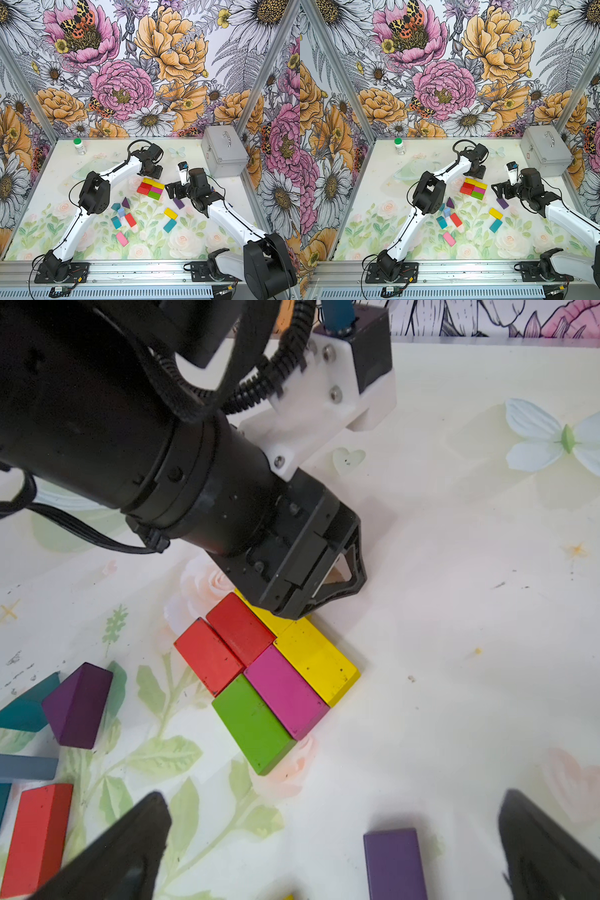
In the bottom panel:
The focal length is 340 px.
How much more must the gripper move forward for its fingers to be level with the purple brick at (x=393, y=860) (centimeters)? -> 4.4 cm
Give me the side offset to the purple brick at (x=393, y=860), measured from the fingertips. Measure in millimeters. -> 32 mm right
